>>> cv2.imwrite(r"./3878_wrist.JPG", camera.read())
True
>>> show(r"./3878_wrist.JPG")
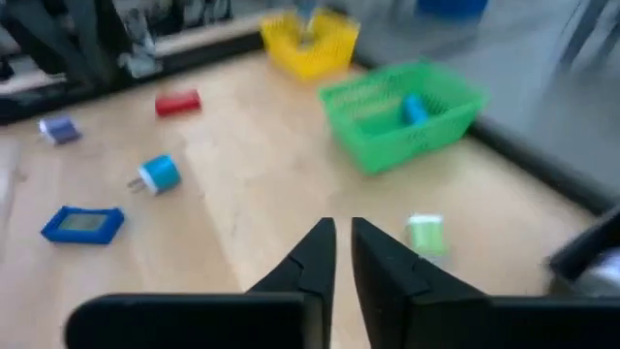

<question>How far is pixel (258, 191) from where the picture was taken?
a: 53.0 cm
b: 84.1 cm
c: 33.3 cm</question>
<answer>c</answer>
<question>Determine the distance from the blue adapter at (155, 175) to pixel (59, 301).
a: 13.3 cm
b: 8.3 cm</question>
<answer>a</answer>
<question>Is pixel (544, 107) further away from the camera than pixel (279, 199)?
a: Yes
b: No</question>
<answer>a</answer>
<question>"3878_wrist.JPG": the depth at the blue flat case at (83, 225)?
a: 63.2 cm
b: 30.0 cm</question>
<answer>b</answer>
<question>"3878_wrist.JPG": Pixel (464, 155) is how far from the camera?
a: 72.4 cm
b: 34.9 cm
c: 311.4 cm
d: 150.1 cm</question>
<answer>b</answer>
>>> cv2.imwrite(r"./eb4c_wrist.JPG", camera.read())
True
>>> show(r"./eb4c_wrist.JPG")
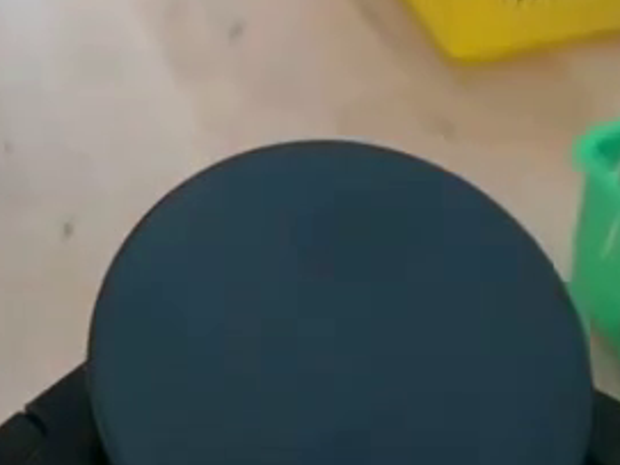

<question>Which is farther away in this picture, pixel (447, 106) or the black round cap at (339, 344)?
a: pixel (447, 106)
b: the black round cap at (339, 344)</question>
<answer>a</answer>
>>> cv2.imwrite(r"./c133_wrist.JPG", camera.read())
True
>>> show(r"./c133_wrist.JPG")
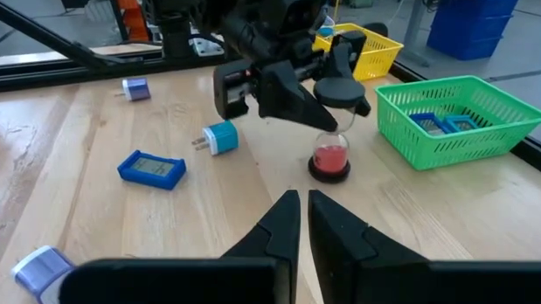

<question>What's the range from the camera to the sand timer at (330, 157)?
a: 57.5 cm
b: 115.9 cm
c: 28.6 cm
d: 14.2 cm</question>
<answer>c</answer>
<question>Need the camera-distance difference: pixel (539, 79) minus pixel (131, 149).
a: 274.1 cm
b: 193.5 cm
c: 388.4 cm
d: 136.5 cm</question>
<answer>b</answer>
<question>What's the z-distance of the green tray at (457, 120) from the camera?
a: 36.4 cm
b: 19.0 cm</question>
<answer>a</answer>
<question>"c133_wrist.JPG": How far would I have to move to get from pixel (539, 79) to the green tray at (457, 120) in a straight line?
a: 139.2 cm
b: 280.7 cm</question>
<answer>b</answer>
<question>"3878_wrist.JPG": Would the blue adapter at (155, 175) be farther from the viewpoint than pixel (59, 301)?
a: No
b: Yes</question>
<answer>b</answer>
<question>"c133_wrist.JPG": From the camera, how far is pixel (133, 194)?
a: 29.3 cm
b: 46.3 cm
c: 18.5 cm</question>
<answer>a</answer>
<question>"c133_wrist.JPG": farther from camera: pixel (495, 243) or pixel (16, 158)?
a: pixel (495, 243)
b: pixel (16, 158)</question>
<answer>b</answer>
